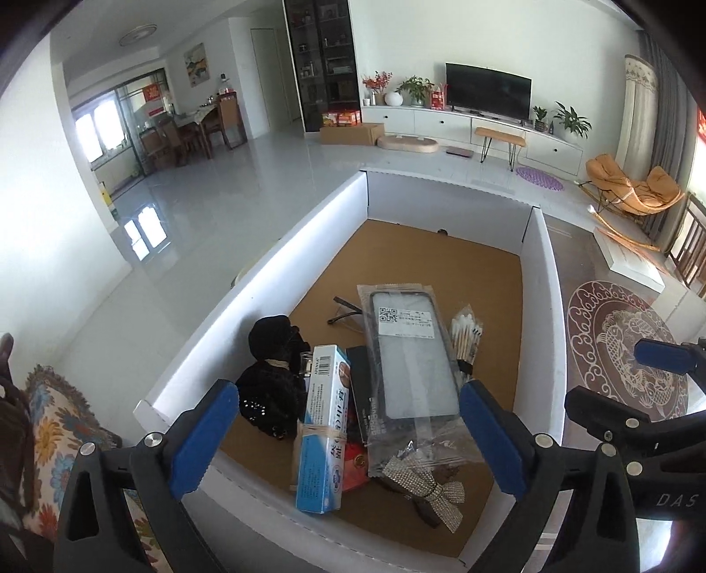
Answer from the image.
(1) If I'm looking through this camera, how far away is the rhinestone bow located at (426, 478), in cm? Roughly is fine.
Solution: 17 centimetres
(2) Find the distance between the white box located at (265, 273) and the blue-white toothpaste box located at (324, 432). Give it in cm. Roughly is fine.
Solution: 18 centimetres
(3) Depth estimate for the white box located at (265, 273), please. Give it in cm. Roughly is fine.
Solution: 29 centimetres
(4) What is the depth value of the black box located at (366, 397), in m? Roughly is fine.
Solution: 0.21 metres
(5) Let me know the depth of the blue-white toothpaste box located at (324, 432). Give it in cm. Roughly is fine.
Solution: 18 centimetres
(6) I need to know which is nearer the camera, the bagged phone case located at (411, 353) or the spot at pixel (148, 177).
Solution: the bagged phone case located at (411, 353)
